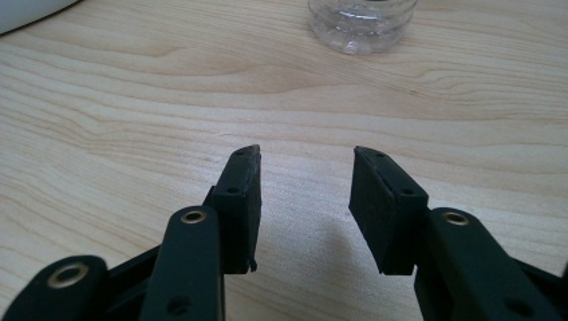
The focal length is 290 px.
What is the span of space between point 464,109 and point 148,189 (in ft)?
0.539

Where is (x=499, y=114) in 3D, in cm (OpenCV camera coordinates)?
(11.4, -2.4, 15.3)

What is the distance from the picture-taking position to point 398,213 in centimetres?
7.0

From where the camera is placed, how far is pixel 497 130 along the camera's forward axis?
147mm

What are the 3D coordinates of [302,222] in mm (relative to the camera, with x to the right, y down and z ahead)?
(8, 26, 122)

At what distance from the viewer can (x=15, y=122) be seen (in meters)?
0.150

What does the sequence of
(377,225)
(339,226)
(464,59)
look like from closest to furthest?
(377,225)
(339,226)
(464,59)

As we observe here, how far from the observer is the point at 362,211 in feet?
0.295

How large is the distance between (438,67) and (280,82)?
95mm

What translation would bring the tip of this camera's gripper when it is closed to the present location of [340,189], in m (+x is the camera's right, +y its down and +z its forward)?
(0.017, 0.006, 0.018)

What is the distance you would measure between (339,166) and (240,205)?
0.075 meters

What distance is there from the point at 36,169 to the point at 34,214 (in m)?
0.024

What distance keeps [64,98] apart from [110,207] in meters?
0.079

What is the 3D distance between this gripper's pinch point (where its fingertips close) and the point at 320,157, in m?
0.029

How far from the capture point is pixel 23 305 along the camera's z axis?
46mm

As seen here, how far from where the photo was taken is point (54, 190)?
129mm

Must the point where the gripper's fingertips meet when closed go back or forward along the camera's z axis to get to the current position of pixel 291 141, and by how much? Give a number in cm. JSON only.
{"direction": "forward", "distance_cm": 3.1}

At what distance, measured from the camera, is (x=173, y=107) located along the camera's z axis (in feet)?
0.509

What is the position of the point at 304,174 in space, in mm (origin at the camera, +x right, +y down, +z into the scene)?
(10, 7, 134)

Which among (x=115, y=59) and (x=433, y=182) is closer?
(x=433, y=182)

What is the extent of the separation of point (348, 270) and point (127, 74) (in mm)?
159

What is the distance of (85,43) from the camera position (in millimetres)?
184

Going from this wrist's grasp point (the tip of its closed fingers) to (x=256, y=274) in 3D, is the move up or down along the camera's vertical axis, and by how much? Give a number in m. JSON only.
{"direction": "down", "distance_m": 0.037}

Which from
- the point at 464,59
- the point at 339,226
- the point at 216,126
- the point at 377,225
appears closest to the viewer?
the point at 377,225

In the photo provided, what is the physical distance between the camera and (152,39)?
0.610 feet

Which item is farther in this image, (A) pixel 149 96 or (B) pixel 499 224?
(A) pixel 149 96
